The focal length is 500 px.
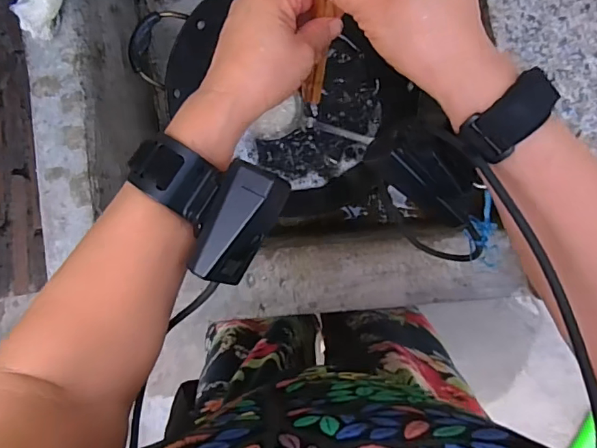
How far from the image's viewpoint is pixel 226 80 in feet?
0.96

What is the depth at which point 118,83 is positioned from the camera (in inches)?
22.98

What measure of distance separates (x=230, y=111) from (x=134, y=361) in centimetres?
15.0

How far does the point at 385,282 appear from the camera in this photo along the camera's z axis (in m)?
0.51

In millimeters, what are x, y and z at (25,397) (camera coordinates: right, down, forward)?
(-128, 79, 232)

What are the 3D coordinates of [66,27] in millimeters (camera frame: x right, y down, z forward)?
(-255, -215, 500)

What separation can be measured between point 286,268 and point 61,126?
0.933ft

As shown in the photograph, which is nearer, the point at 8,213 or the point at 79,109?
the point at 79,109

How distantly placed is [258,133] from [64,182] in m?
0.29

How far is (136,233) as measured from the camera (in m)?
0.27

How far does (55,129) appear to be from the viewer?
50.4 centimetres

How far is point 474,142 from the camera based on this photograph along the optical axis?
0.27 m

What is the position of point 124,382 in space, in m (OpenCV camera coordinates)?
(-0.094, 0.083, 0.272)

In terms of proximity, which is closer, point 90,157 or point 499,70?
point 499,70

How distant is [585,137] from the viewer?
46.3 cm

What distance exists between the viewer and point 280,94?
1.004 ft

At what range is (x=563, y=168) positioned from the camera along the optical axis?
0.856 ft

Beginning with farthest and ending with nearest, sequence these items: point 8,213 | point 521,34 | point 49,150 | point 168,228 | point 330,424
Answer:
point 8,213 → point 49,150 → point 521,34 → point 168,228 → point 330,424

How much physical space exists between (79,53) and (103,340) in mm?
374

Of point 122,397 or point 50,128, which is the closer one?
point 122,397

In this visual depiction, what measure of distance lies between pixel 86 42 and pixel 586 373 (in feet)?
1.73

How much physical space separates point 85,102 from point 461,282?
42.9 centimetres

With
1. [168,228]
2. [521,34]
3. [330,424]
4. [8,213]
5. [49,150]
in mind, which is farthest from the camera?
[8,213]
